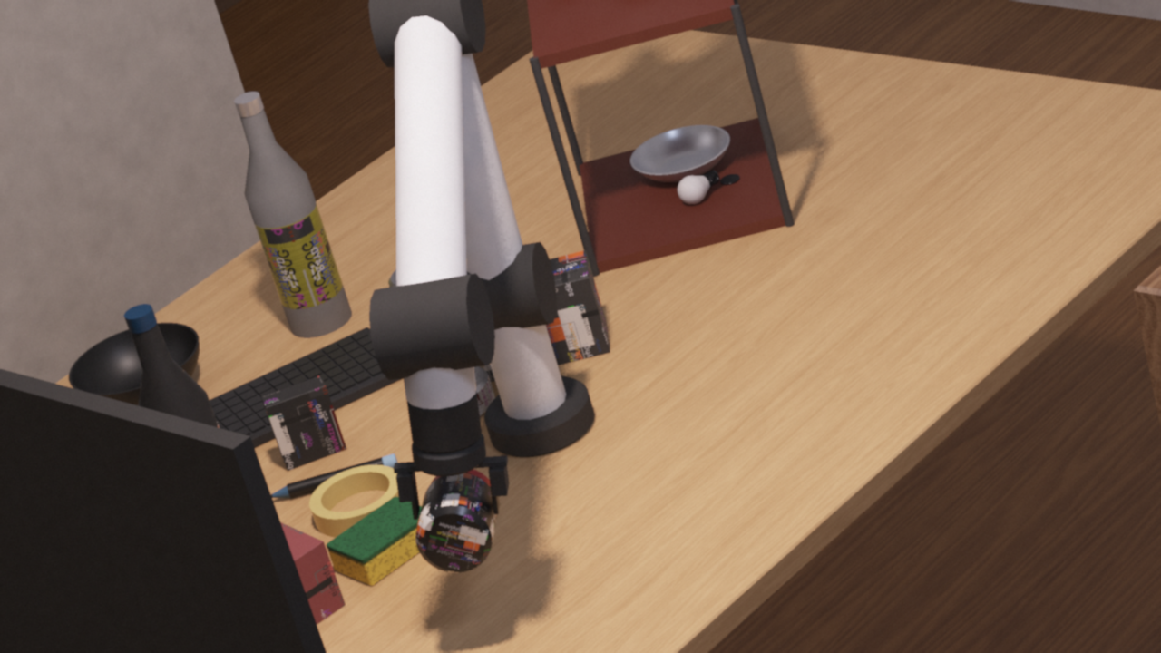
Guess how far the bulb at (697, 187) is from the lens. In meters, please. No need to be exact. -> 3.9
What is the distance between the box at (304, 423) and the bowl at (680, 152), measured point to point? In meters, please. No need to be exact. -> 0.7
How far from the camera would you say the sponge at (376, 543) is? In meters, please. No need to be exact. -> 3.4
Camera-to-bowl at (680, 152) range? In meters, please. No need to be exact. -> 4.0
